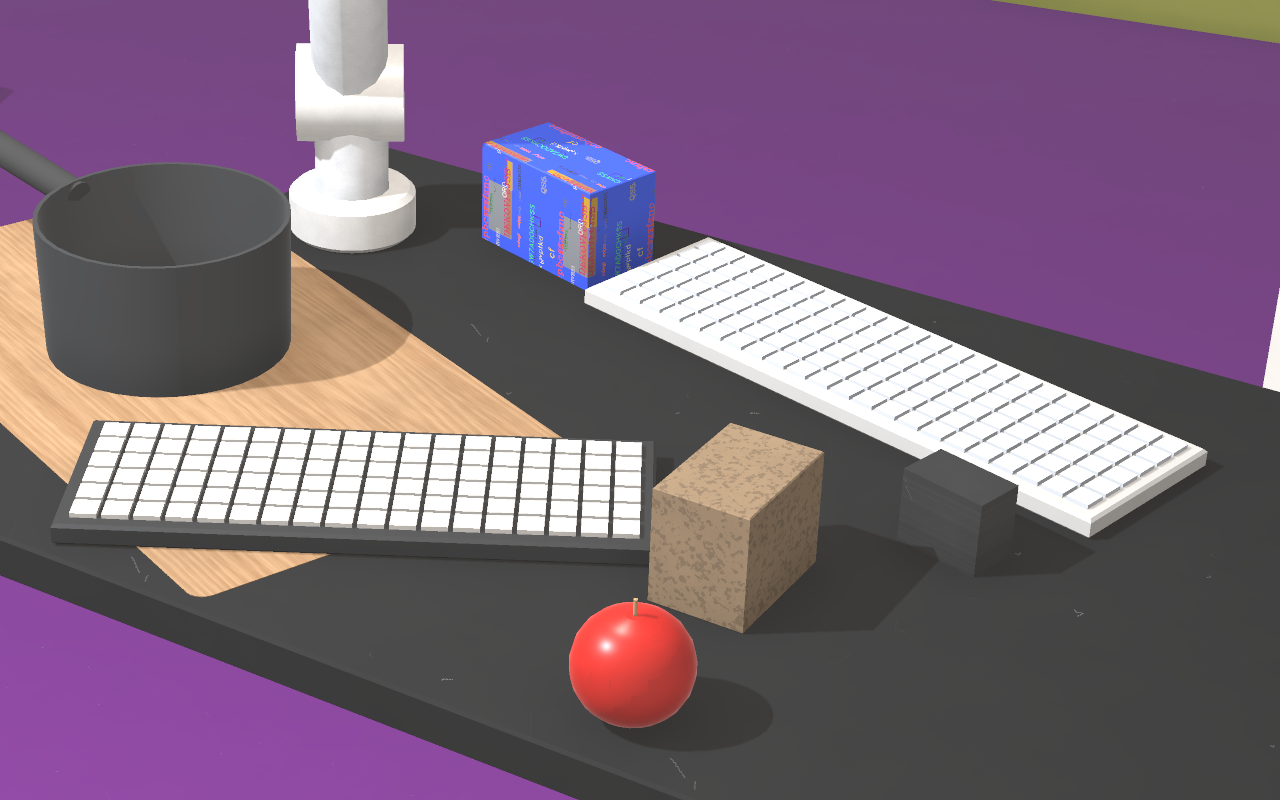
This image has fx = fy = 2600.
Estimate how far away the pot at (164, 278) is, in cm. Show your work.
True span ~ 16.7 cm
Endpoints: (36, 258), (290, 299)
Apparent span = sqrt((290 - 36)**2 + (299 - 258)**2) = 257 px
Distance from the camera = focal length * true span / apparent span = 2600 * 16.7 / 257 = 168.9 cm
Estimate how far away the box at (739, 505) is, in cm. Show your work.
True span ~ 11.7 cm
Endpoints: (704, 619), (763, 433)
Apparent span = sqrt((763 - 704)**2 + (619 - 433)**2) = 195 px
Distance from the camera = focal length * true span / apparent span = 2600 * 11.7 / 195 = 156.0 cm
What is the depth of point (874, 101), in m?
4.377
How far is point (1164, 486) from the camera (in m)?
1.645
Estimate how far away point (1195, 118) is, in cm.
436.3
